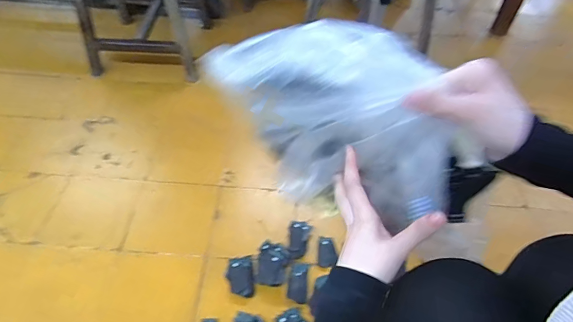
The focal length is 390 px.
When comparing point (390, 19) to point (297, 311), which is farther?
point (390, 19)

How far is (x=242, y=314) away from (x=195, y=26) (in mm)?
1030

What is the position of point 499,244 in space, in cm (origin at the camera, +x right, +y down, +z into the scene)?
(56.2, 22.0, 102.1)

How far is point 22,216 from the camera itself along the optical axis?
0.897 m

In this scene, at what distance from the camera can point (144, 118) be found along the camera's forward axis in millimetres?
1114

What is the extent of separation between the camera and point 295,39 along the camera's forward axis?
15.07 inches

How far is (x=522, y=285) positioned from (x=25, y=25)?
1736 mm

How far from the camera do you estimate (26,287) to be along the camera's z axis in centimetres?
80.0

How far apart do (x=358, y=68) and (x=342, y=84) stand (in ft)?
0.073

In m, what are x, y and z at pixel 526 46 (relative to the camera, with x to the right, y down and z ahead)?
(0.865, -0.413, 1.394)

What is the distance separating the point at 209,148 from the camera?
3.354 ft

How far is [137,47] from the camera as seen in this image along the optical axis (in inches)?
45.73

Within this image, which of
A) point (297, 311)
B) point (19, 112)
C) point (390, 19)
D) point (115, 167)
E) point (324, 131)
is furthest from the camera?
point (390, 19)

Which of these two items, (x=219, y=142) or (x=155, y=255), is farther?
(x=219, y=142)

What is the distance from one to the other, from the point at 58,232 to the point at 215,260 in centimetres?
36.9

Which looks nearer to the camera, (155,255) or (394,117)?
(394,117)

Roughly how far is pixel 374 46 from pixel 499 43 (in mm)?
1281

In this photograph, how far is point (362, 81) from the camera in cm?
37.2

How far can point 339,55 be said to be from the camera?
0.372 m

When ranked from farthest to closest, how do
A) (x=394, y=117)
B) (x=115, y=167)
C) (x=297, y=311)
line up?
1. (x=115, y=167)
2. (x=297, y=311)
3. (x=394, y=117)

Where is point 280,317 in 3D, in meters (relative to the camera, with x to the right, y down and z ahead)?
(-0.013, 0.311, 0.767)

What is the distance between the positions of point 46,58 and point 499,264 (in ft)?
5.536

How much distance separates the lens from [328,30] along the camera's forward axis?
38.2 cm
